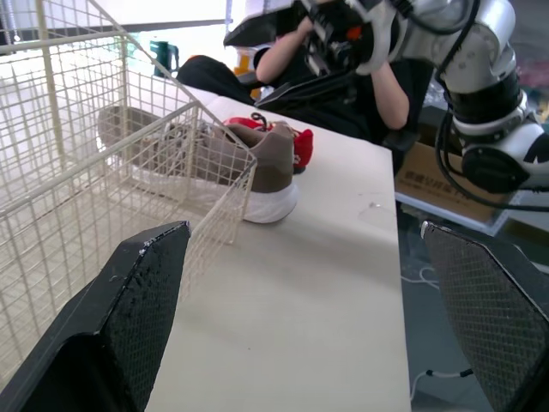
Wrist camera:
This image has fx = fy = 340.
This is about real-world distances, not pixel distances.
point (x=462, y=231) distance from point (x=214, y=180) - 31 cm
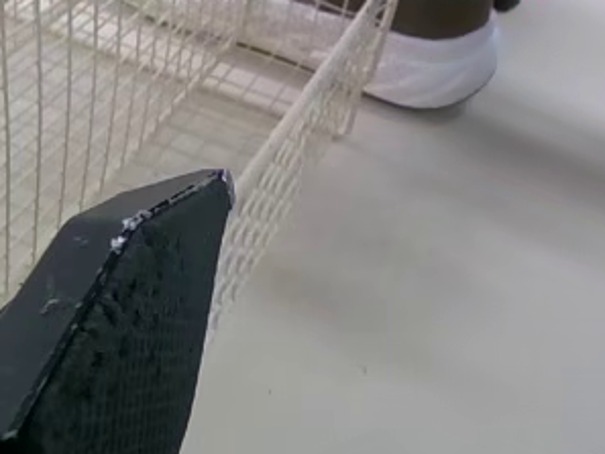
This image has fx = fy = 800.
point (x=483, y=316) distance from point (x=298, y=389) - 9 cm
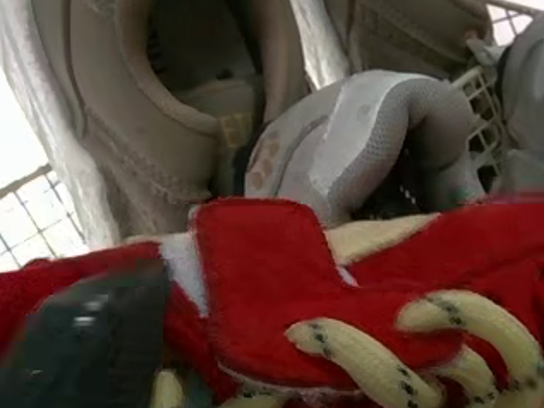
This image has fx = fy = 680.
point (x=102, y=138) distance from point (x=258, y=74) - 5 cm
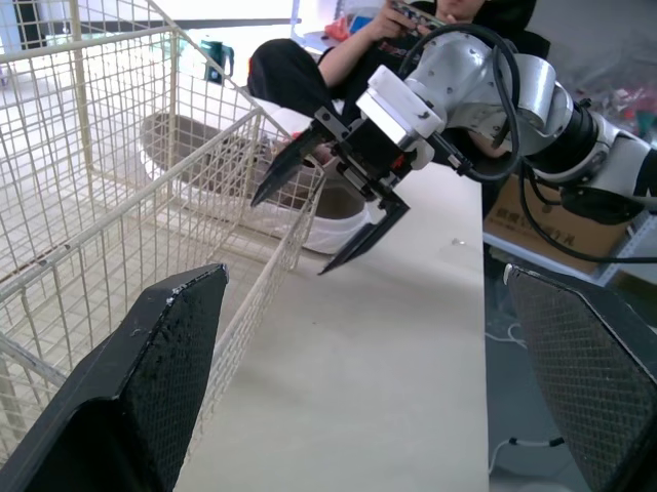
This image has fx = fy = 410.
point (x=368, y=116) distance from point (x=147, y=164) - 21 cm
